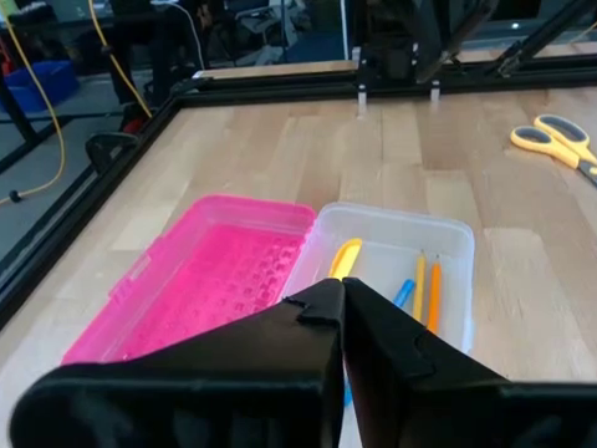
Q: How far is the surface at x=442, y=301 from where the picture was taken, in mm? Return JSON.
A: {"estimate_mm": 322}
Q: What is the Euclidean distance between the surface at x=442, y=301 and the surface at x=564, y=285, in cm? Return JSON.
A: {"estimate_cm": 9.8}
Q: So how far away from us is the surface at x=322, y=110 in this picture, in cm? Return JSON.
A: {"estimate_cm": 61.7}
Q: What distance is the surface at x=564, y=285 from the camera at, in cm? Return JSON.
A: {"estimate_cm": 32.1}
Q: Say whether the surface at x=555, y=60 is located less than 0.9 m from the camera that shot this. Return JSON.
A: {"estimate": true}
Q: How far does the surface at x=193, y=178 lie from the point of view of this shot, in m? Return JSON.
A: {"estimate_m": 0.514}
